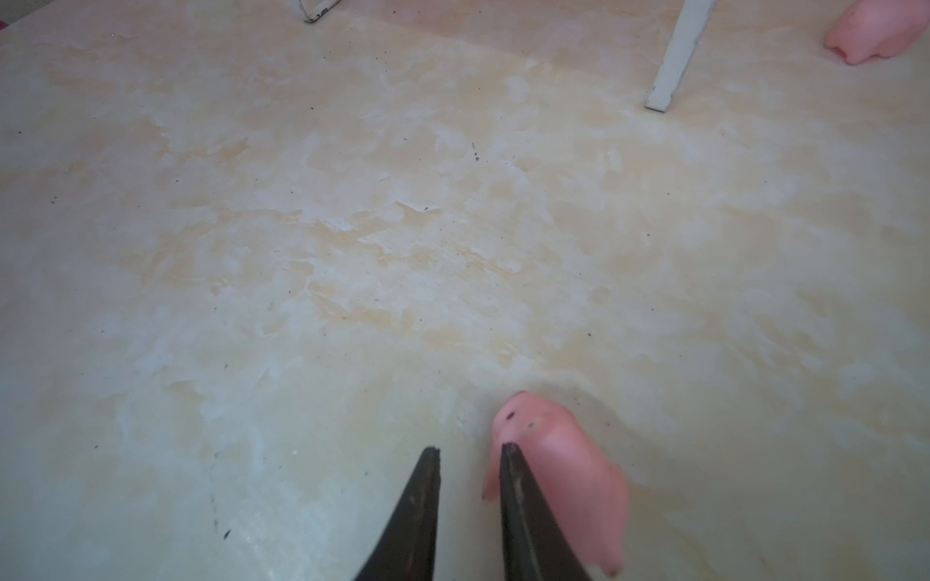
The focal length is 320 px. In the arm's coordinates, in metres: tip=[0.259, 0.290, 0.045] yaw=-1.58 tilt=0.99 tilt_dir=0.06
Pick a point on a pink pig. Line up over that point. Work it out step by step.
Pink pig: pixel (582, 485)
Going straight down, the gripper lands at: (474, 463)
Error right in the image ≈ 0.032 m
Error up in the image ≈ -0.006 m
Image right, in the arm's axes = (cos(yaw), sin(yaw)) = (cos(-1.58), sin(-1.58)) = (-0.009, -1.000)
Image up, in the arm's axes = (-sin(yaw), cos(yaw)) = (1.000, -0.009)
Move = error right × image right + error up × image up = 0.032 × (-0.009, -1.000) + (-0.006) × (1.000, -0.009) = (-0.006, -0.032) m
Target = tip + move = (0.259, 0.290) + (-0.006, -0.032) = (0.253, 0.258) m
Length of the move = √((-0.006)² + (-0.032)²) = 0.033 m
Lined up before moving (within 0.02 m)? 0.033 ≥ 0.02, so no
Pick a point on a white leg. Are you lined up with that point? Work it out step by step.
White leg: pixel (683, 49)
Going straight down, the gripper lands at: (474, 463)
Error right in the image ≈ 0.107 m
Error up in the image ≈ 0.166 m
Image right, in the arm's axes = (cos(yaw), sin(yaw)) = (cos(-1.58), sin(-1.58)) = (-0.009, -1.000)
Image up, in the arm's axes = (-sin(yaw), cos(yaw)) = (1.000, -0.009)
Move = error right × image right + error up × image up = 0.107 × (-0.009, -1.000) + 0.166 × (1.000, -0.009) = (0.165, -0.108) m
Target = tip + move = (0.259, 0.290) + (0.165, -0.108) = (0.424, 0.182) m
Length of the move = √(0.165² + (-0.108)²) = 0.197 m
Lined up (within 0.02 m)? 0.197 ≥ 0.02, so no
